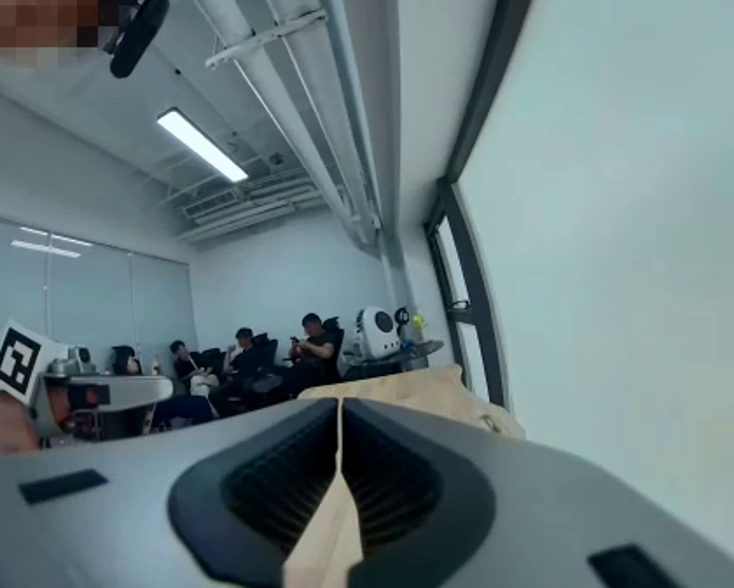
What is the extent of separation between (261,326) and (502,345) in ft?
10.704

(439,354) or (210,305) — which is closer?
(439,354)

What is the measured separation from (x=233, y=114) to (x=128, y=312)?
267.6 cm

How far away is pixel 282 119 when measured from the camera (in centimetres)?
102.3

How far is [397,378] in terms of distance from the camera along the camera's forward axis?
1.268m

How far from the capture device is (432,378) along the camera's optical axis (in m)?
1.140

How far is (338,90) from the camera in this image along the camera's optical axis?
0.917 meters

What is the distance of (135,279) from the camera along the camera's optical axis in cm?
265.8

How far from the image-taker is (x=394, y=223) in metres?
2.943

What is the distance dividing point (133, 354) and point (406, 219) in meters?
3.337

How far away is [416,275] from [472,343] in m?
0.831

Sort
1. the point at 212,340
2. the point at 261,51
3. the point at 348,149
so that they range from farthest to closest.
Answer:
1. the point at 212,340
2. the point at 348,149
3. the point at 261,51

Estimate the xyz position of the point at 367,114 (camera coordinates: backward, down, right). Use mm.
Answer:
(-1166, -920, 19)

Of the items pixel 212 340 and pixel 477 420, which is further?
pixel 212 340

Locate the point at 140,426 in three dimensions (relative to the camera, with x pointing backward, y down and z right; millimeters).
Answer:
(-219, 156, -249)

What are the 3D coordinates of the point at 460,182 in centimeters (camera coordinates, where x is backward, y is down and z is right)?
(-150.5, -68.2, 59.4)

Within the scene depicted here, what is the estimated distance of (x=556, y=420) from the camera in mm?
958

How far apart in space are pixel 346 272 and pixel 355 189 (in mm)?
1885

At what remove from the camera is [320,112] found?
104.9 centimetres

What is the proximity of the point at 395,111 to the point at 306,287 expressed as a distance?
9.997 ft

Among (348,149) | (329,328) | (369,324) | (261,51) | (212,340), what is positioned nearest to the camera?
(261,51)

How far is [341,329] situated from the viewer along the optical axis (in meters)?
3.143

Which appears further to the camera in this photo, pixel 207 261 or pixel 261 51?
pixel 207 261
